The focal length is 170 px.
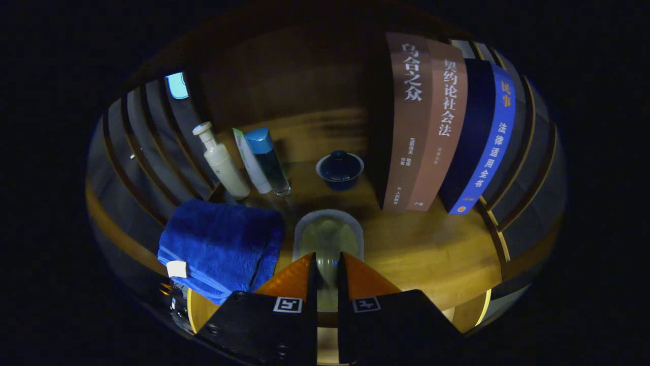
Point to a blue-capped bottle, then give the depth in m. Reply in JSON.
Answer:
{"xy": [269, 161], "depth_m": 0.229}

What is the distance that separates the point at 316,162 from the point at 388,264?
265mm

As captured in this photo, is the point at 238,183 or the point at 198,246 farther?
the point at 238,183

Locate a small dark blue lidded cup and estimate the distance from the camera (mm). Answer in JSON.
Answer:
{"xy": [339, 169], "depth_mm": 247}

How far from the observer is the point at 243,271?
135mm

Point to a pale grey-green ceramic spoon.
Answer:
[327, 232]

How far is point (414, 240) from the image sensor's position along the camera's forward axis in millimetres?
192

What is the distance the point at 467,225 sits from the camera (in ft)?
0.603

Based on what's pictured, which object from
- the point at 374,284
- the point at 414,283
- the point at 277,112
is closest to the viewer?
the point at 374,284

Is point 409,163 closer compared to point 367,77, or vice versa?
point 409,163

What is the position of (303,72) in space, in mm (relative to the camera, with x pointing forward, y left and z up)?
(211, 43, 227)

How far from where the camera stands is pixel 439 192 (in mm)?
236

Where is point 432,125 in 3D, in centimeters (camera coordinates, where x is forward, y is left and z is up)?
(12.5, -9.8, 7.0)

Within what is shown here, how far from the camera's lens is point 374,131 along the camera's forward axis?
11.45 inches

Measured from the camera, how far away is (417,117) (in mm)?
122

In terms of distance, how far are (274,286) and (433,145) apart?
0.630 ft

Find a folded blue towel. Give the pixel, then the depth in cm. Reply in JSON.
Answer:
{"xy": [221, 244], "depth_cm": 15.6}

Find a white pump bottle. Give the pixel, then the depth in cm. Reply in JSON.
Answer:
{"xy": [222, 163], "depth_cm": 23.3}

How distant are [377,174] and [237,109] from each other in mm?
318

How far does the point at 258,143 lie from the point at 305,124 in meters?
0.126

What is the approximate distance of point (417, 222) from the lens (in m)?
0.212

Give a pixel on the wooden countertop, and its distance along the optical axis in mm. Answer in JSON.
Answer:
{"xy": [427, 249], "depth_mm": 178}

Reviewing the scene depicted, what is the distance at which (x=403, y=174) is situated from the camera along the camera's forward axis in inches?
6.97
